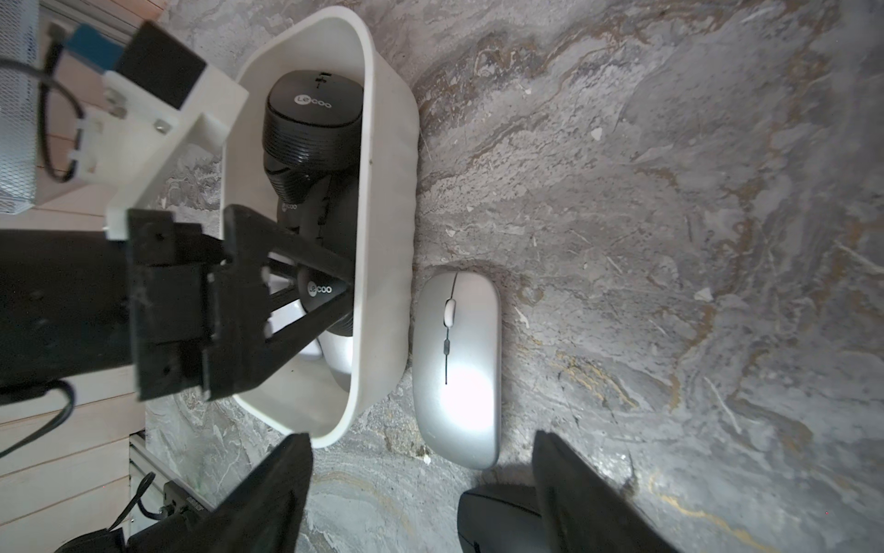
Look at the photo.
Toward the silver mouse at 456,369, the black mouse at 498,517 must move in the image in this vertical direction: up.
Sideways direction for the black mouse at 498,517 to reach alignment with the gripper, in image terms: left.
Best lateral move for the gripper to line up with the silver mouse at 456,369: right.
